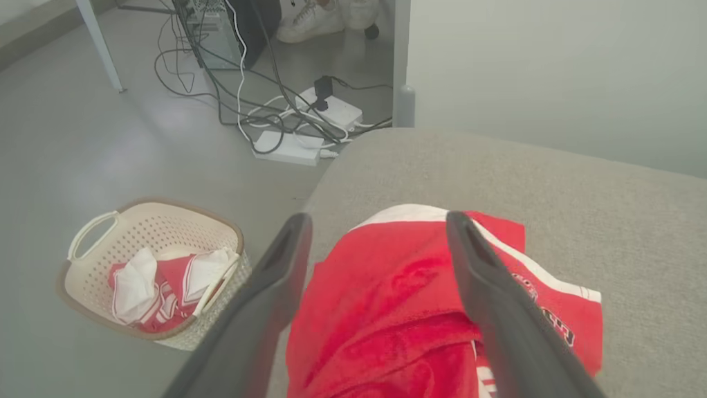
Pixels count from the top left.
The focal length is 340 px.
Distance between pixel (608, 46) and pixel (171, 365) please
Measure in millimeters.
970 millimeters
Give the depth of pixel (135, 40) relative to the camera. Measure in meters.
1.619 meters
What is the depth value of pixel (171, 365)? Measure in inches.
25.8 inches
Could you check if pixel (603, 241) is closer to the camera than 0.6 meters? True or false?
true
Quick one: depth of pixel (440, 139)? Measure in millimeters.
465 millimeters
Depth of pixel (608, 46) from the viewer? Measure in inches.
21.1 inches
